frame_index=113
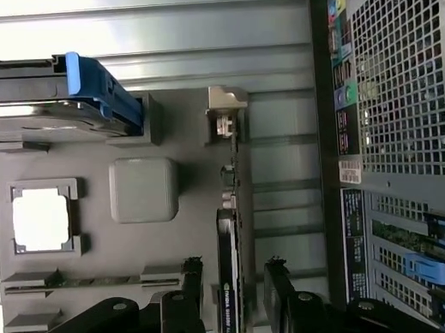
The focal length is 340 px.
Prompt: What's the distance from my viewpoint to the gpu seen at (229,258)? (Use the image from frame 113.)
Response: 0.213 m

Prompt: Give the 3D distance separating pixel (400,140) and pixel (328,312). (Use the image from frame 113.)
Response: 0.129 m

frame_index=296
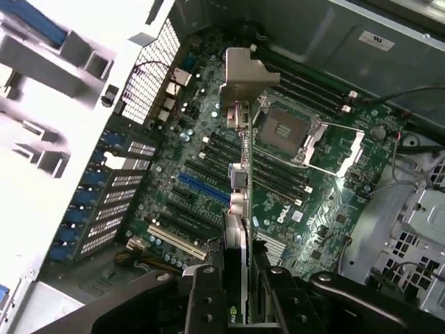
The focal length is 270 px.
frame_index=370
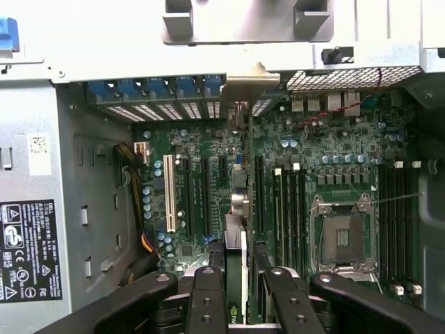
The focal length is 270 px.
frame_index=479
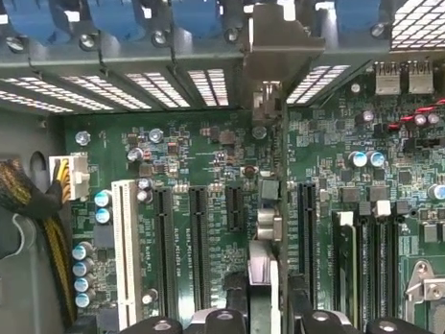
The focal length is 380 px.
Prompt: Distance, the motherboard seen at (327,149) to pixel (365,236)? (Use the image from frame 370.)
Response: 0.112 m

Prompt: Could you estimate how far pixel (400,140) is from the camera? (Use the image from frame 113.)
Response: 0.192 m

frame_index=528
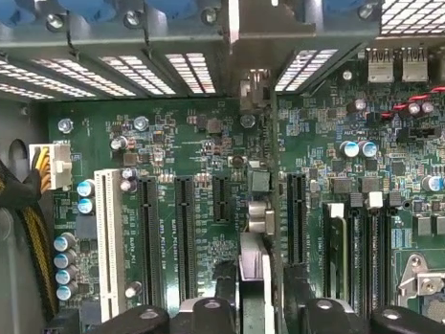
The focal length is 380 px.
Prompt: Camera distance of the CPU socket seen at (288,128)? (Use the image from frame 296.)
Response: 0.368 m

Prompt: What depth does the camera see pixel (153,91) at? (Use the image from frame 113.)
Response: 0.284 m

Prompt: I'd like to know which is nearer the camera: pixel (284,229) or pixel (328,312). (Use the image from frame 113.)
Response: pixel (328,312)

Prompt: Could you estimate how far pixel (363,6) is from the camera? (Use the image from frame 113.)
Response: 0.224 m

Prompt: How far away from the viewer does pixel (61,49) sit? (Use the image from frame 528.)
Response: 0.105 m

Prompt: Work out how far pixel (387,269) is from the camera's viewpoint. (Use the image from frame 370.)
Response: 0.319 m

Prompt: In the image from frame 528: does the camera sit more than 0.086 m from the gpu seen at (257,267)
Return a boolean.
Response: true

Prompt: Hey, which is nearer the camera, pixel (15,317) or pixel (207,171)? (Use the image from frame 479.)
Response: pixel (15,317)

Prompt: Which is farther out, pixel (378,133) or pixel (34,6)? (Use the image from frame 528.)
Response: pixel (378,133)

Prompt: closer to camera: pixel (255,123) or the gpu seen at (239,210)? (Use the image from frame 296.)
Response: the gpu seen at (239,210)

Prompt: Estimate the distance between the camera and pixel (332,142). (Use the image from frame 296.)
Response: 0.365 m

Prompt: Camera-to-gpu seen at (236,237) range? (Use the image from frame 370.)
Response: 0.143 m

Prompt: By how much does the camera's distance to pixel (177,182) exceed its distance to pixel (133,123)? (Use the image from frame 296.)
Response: 0.062 m

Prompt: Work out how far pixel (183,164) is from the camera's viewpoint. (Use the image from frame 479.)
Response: 0.218 m

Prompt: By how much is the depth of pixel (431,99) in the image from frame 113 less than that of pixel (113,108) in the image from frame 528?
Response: 0.047 m

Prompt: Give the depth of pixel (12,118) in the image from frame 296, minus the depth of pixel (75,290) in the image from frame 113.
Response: 0.134 m

